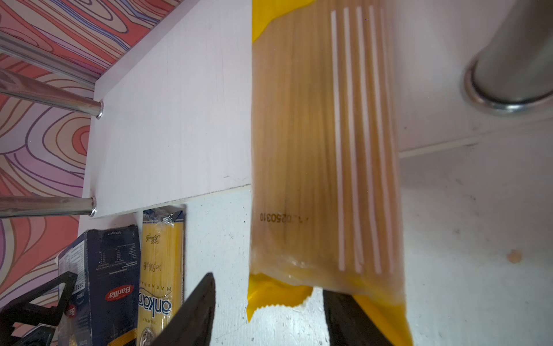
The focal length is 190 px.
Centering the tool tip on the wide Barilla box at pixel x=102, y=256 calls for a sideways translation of twenty-six centimetres to the left.
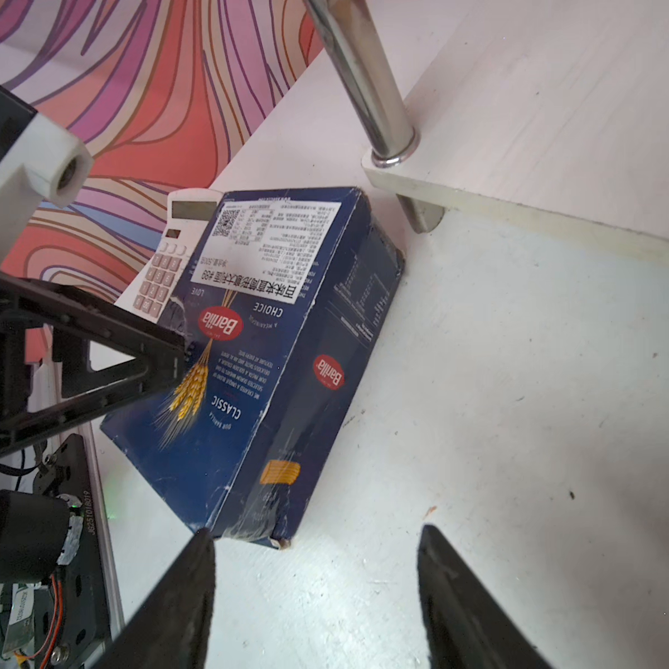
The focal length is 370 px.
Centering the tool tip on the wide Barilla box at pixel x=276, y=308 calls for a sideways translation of two centimetres to the left.
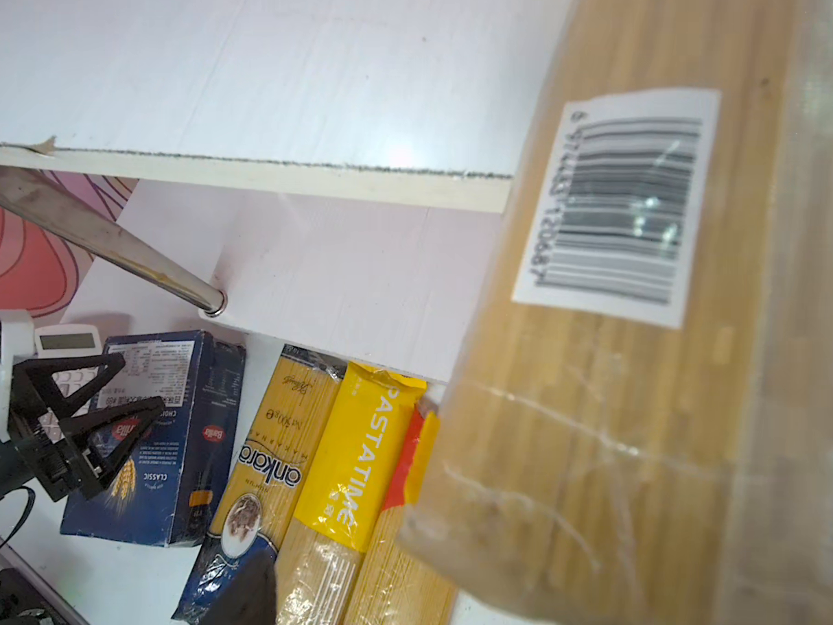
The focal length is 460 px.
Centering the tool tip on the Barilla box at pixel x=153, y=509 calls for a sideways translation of twenty-five centimetres to the left.
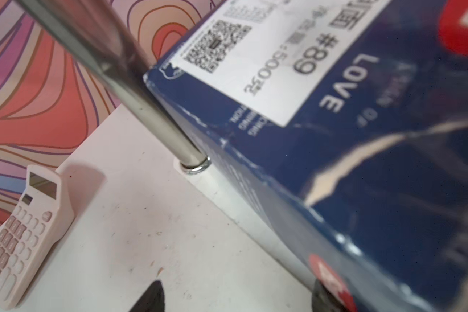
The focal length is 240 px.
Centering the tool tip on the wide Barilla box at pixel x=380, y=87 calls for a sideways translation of four centimetres to the right.
